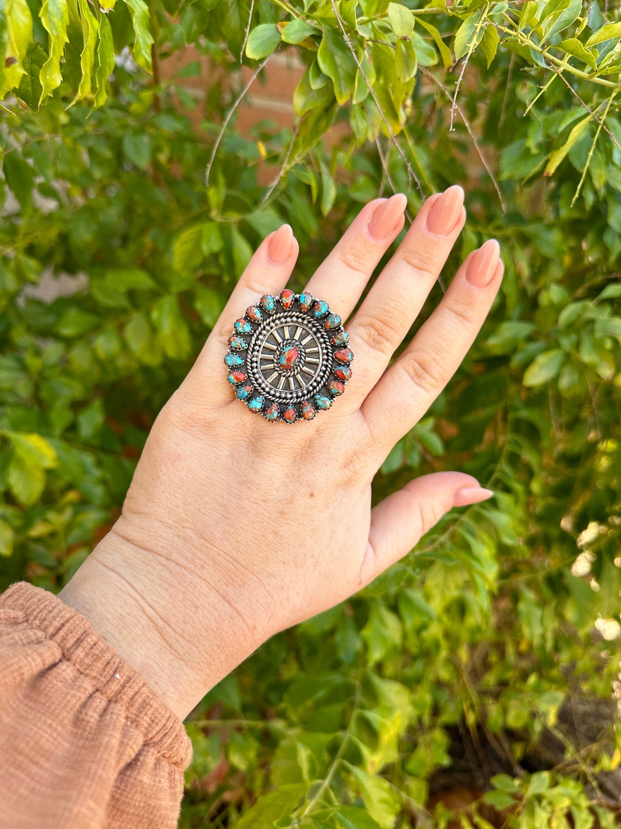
Operator: 20 millimetres wide hole, the silver cluster ring pass or not
Return a boolean.
Robot: false
